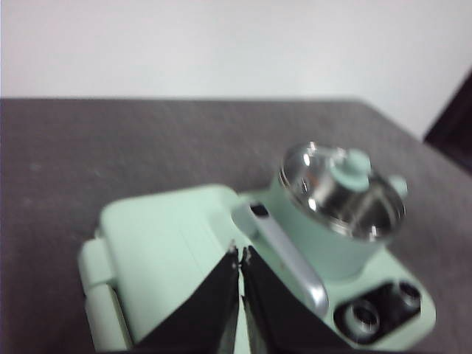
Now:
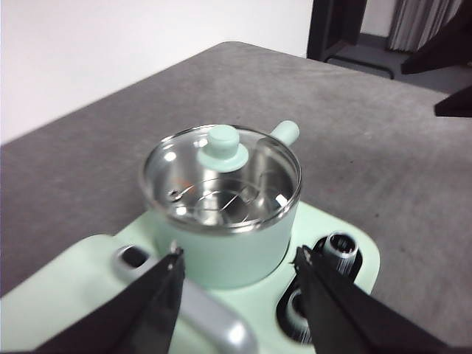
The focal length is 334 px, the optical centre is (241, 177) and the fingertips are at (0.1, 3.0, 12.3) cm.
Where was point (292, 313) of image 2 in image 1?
[351, 316]
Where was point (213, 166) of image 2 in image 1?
[340, 180]
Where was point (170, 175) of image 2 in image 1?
[304, 170]
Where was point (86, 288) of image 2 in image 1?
[213, 216]
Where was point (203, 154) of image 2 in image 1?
[334, 168]
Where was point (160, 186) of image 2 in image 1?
[291, 174]
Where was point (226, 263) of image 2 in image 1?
[314, 251]
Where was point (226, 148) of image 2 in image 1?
[357, 170]
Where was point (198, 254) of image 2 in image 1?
[300, 231]
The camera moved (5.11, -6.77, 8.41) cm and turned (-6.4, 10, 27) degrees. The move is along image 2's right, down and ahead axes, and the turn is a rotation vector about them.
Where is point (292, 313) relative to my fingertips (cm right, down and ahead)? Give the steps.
Same point in image 1: (351, 316)
Lens distortion: small
Without the rotation = (351, 316) rotated by (6.4, -10, -27) degrees = (327, 223)
Shift in y = 223 - 313 = -90 px
Pixels from centre = 223 - 177 = 46 px
Depth = (focal length * move down - pixels from centre * move ahead) / shift = (334 * (-6.77) - 46 * 8.41) / (-90) = (-2261.18 - 386.86) / (-90) = -2648.04 / (-90) = 29.4 cm
Right of the camera = (x - centre x) * depth / focal length = (292 - 241) * 29.4 / 334 = 4.5 cm
Down from the camera = (y - centre y) * depth / focal length = (313 - 177) * 29.4 / 334 = 12.0 cm
Offset = (right, down, depth) - fingertips = (4.5, 12.0, 29.4) - (0.1, 3.0, 12.3) = (4.4, 9.0, 17.1) cm
Is that point where the fingertips would close? no
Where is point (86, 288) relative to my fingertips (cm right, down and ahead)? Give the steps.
Same point in image 1: (213, 216)
Lens distortion: small
Without the rotation = (213, 216) rotated by (6.4, -10, -27) degrees = (168, 203)
Shift in y = 203 - 288 = -85 px
Pixels from centre = 203 - 177 = 26 px
Depth = (focal length * move down - pixels from centre * move ahead) / shift = (334 * (-6.77) - 26 * 8.41) / (-85) = (-2261.18 - 218.66) / (-85) = -2479.84 / (-85) = 29.2 cm
Right of the camera ≈ -13.4 cm
Down from the camera ≈ 9.7 cm
Offset = (right, down, depth) - fingertips = (-13.4, 9.7, 29.2) - (0.1, 3.0, 12.3) = (-13.5, 6.7, 16.9) cm
Is that point where the fingertips would close? no
